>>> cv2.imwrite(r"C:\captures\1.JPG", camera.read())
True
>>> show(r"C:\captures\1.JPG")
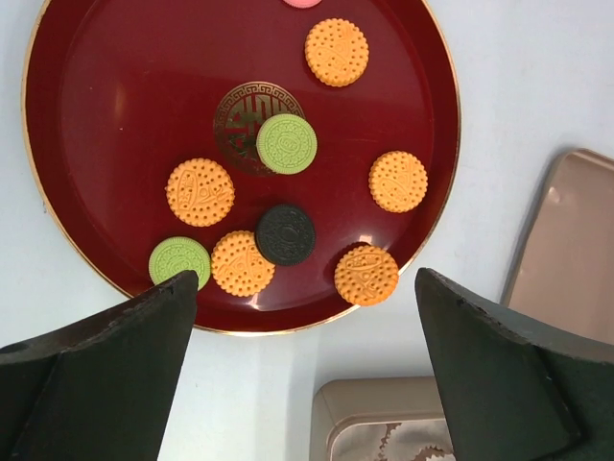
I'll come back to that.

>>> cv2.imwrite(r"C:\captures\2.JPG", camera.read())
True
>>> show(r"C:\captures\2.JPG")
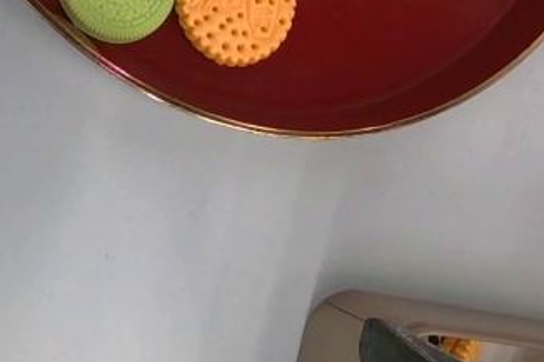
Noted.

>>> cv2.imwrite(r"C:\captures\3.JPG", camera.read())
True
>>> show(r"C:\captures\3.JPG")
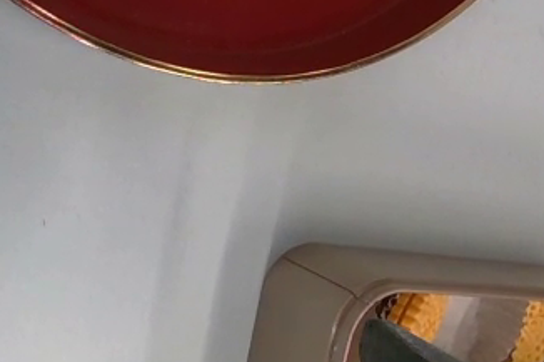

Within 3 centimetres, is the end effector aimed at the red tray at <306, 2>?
no
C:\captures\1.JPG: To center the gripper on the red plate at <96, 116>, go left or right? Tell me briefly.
Left, judging by the image.
